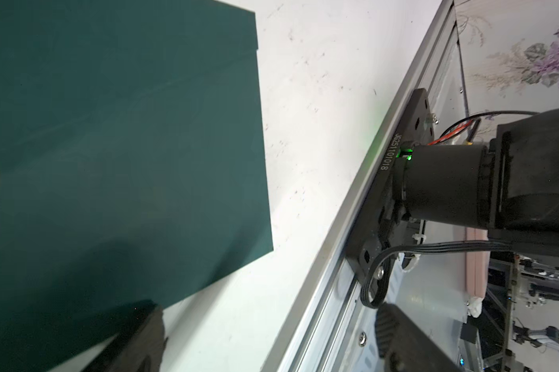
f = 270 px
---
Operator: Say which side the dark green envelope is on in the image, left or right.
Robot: left
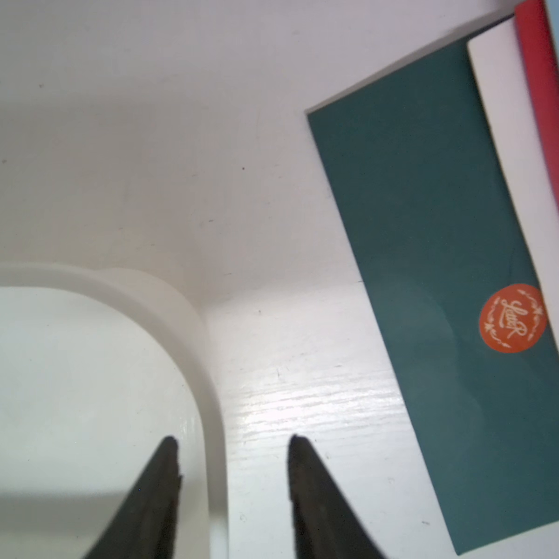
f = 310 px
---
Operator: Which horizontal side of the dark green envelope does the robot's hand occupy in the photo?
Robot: left
